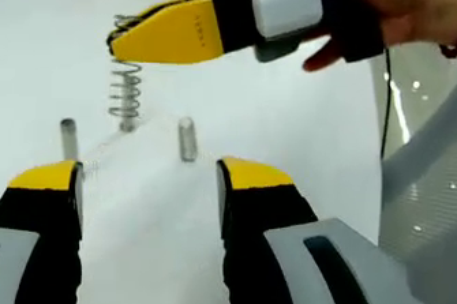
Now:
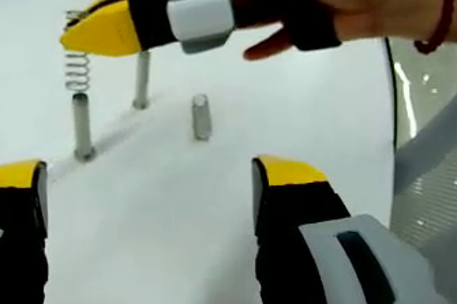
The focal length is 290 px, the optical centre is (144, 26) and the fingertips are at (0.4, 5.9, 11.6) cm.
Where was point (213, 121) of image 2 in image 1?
[198, 142]
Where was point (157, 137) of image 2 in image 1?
[144, 158]
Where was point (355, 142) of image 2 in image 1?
[340, 156]
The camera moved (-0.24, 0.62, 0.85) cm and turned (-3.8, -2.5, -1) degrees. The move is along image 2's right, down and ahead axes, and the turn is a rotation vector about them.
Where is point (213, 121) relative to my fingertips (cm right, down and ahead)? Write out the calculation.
In image 1: (198, 142)
Lens distortion: small
Corrected for the turn = (198, 142) rotated by (3.8, 2.5, 1) degrees = (208, 122)
Parallax in x = 208 - 213 = -5 px, too small to triangulate
Depth by eye ≈ 25.8 cm
Right of the camera ≈ 6.5 cm
Down from the camera ≈ 9.0 cm
Offset = (right, down, depth) - fingertips = (6.5, 9.0, 25.8) - (0.4, 5.9, 11.6) = (6.1, 3.1, 14.2) cm
If I closed now, would that point be between the fingertips? no
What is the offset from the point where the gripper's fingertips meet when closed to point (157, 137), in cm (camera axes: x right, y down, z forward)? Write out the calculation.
In image 1: (144, 158)
Lens distortion: too large to triangulate
Depth by eye ≈ 23.5 cm
Right of the camera ≈ 1.2 cm
Down from the camera ≈ 9.5 cm
Offset = (right, down, depth) - fingertips = (1.2, 9.5, 23.5) - (0.4, 5.9, 11.6) = (0.8, 3.6, 11.9) cm
If I closed now, would that point be between the fingertips? no
